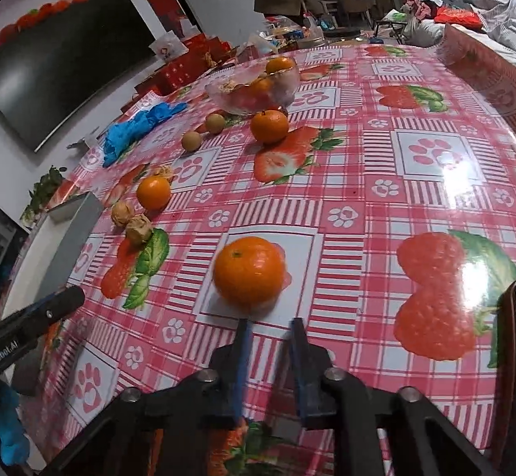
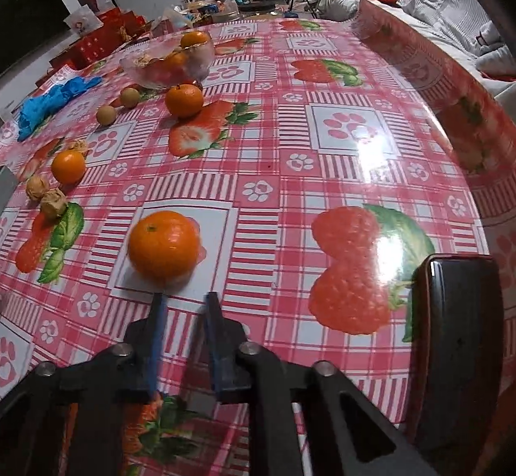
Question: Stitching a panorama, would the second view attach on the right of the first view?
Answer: yes

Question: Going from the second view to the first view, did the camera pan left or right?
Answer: left

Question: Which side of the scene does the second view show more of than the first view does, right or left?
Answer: right

